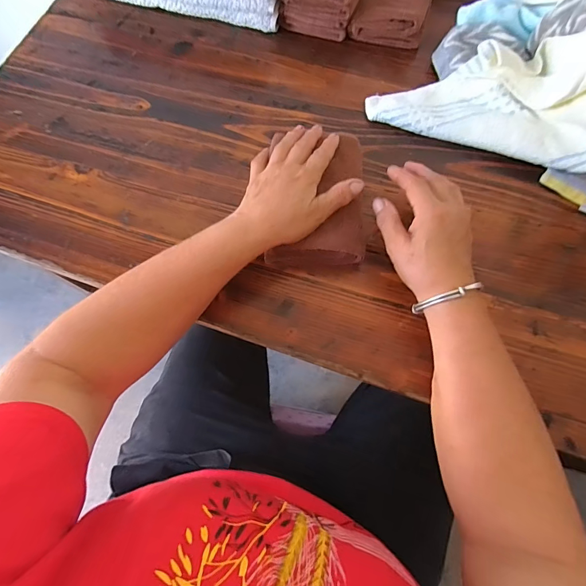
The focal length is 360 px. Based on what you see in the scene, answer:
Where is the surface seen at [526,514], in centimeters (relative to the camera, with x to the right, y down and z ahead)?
(16.5, 15.6, 27.0)

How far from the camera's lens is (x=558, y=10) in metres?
0.385

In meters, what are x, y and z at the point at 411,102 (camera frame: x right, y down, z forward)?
(0.149, -0.241, 0.451)

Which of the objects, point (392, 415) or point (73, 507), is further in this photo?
point (392, 415)

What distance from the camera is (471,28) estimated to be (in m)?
0.446

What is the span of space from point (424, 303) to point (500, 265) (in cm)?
13.0

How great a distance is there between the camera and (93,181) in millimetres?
438

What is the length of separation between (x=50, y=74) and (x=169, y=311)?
442mm

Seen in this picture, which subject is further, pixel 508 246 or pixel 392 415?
pixel 392 415

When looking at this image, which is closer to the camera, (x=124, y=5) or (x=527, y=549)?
(x=527, y=549)

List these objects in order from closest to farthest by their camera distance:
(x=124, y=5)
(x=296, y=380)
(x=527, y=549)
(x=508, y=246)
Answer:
(x=527, y=549), (x=508, y=246), (x=124, y=5), (x=296, y=380)

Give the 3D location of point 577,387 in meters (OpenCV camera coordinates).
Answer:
(0.265, 0.087, 0.349)

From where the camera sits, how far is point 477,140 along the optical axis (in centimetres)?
42.7

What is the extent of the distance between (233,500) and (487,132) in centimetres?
46.1

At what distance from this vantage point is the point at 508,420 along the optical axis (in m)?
0.289

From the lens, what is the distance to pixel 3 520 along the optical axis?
7.29 inches

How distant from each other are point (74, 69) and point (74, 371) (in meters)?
0.460

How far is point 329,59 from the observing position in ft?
1.631

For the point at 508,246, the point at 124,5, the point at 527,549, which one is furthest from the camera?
the point at 124,5

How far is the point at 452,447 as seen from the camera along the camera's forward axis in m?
0.307

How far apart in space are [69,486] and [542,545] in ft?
1.041

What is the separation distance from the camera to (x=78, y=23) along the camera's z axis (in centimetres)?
52.8

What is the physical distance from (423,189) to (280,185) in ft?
0.439
